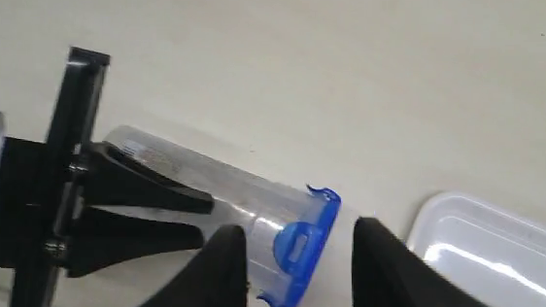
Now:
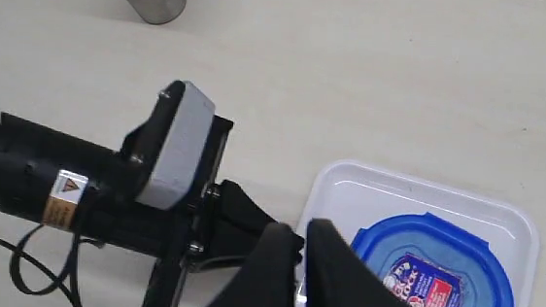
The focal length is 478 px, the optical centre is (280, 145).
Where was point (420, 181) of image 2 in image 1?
out of view
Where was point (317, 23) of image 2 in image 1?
out of view
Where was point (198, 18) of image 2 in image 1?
out of view
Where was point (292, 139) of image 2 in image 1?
[387, 153]
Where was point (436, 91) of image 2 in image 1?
out of view
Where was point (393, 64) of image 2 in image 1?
[518, 65]
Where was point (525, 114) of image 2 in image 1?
out of view
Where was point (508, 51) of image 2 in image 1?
out of view
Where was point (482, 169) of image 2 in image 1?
out of view
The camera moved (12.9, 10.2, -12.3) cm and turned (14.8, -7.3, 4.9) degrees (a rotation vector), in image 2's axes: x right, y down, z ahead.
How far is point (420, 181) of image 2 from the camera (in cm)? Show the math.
In image 1: out of view, so can't triangulate
Depth by eye ≈ 43.9 cm
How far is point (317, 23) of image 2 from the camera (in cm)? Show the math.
In image 1: out of view, so can't triangulate
Depth by eye ≈ 54.9 cm
